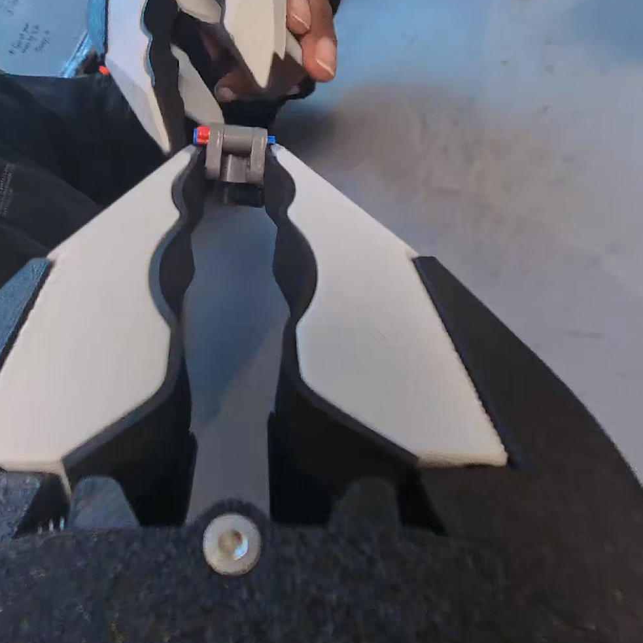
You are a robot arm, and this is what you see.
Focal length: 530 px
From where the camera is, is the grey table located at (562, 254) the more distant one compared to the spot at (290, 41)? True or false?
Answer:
False.
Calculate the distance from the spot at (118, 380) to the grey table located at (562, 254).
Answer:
About 129 mm.
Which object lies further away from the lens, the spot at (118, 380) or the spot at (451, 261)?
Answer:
The spot at (451, 261).
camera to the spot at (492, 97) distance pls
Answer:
About 197 mm.
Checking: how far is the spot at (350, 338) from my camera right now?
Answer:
About 83 mm.
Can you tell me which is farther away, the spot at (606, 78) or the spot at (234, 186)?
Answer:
The spot at (606, 78).
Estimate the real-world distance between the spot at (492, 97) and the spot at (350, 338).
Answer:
About 156 mm.
